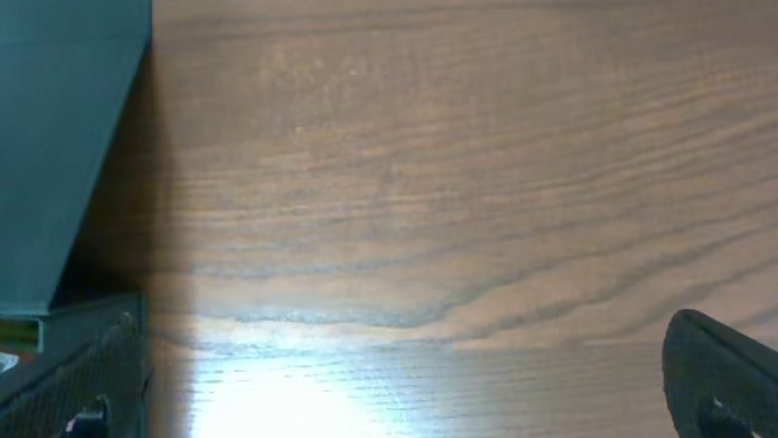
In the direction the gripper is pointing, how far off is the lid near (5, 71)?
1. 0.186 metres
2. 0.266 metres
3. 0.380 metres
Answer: 2
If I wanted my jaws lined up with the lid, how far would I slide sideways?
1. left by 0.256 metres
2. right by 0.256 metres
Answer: 1
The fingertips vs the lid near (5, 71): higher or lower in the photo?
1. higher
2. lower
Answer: 2
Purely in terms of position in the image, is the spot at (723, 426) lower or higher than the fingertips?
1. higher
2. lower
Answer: 2
